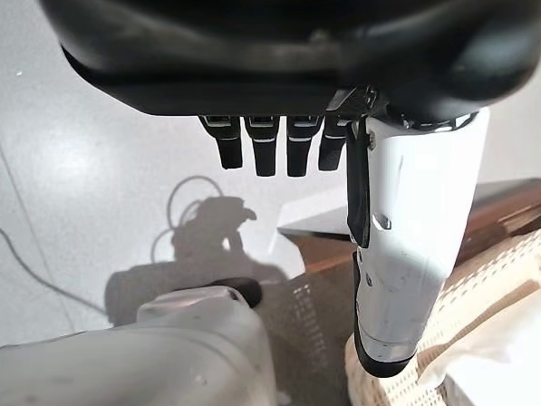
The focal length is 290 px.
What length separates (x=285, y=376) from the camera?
0.585 m

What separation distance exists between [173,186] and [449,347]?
1.618 feet

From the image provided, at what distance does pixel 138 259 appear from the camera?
1.829ft

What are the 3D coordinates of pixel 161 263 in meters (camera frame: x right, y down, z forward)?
(-0.202, 0.112, 0.563)

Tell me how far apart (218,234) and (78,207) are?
252mm

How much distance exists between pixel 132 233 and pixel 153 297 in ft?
0.408

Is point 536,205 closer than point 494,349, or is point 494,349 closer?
point 494,349

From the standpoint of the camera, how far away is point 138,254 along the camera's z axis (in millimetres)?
558

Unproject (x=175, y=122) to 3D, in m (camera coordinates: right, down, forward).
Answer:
(-0.183, -0.156, 0.575)

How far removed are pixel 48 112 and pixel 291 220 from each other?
1.604 ft

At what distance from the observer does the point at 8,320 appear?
0.523 meters

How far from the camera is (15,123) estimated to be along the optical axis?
53.5cm

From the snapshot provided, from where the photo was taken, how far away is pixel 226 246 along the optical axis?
0.582m

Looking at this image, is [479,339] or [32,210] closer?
[479,339]

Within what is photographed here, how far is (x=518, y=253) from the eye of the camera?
26.0 centimetres

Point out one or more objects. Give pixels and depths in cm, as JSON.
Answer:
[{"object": "box", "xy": [507, 206], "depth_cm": 36.4}]

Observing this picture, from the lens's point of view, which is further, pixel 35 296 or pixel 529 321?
pixel 35 296

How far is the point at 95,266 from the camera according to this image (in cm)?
54.7
